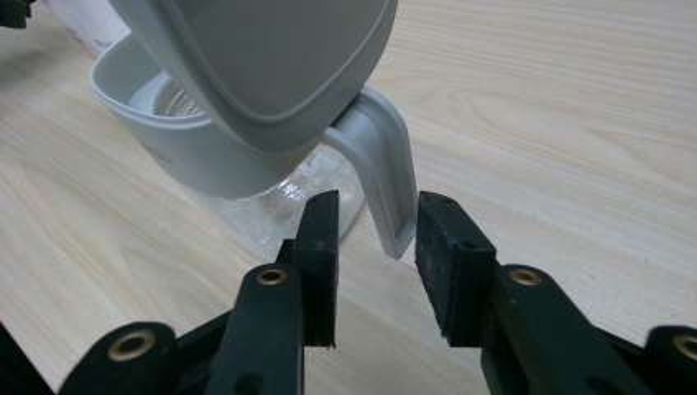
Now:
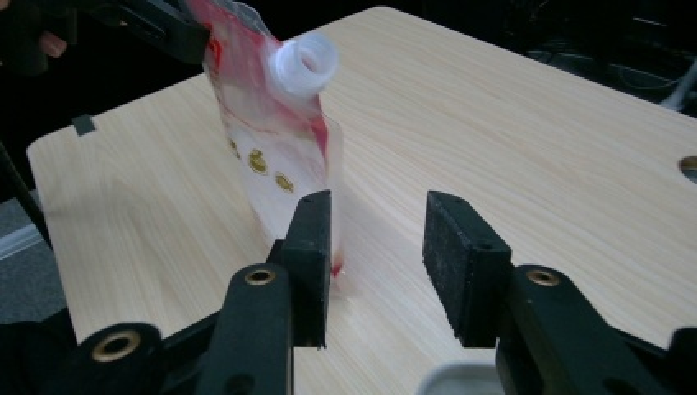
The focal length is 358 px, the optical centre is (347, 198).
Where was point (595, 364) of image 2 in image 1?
on the gripper
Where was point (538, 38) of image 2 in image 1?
out of view
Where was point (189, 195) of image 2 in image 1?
[42, 92]
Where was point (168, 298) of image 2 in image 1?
[32, 173]
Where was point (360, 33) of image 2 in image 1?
out of view
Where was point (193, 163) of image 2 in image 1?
[41, 67]
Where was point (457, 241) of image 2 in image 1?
on the gripper
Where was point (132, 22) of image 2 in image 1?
moved
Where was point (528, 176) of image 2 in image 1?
out of view
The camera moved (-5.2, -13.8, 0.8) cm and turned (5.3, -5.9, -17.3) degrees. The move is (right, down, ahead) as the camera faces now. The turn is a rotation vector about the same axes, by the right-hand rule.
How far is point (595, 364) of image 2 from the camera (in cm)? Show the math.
In image 1: it moves with the camera, so can't triangulate
Estimated depth ~ 5.0 cm
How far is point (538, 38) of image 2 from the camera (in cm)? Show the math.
In image 1: out of view, so can't triangulate
Estimated depth ~ 172.9 cm
